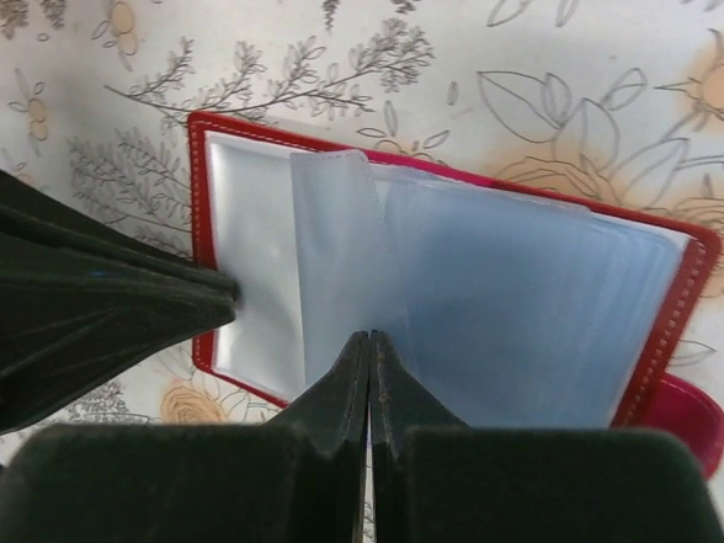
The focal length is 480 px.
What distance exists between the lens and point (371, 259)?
148mm

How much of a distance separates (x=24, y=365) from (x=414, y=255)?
0.376 feet

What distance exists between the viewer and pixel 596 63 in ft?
0.378

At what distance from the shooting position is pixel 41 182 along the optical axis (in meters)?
0.209

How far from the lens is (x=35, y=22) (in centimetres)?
18.2

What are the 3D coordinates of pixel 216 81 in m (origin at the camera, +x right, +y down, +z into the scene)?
(-0.048, -0.062, 0.159)

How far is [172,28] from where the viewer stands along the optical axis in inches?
6.27

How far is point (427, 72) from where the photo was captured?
0.431ft

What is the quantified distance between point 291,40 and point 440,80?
4.7cm

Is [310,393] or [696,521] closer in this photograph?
[696,521]

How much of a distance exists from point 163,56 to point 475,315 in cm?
13.4

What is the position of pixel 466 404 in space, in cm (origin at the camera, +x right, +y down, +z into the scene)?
(3.3, 4.2, 15.2)

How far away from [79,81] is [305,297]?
11.9 cm

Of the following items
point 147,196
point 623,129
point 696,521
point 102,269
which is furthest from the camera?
point 147,196

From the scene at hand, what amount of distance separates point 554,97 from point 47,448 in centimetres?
12.6

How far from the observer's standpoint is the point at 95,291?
13.7 cm

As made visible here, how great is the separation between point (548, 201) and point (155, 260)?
0.389ft

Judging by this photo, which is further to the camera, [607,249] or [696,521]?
[607,249]

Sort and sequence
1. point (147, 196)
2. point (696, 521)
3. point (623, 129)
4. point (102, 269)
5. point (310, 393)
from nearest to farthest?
1. point (696, 521)
2. point (310, 393)
3. point (623, 129)
4. point (102, 269)
5. point (147, 196)

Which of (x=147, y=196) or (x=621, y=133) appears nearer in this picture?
(x=621, y=133)

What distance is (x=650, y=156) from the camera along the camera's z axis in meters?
0.117

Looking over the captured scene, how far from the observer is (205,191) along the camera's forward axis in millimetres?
172

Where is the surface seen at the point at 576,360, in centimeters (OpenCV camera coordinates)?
(6.1, 2.5, 13.3)
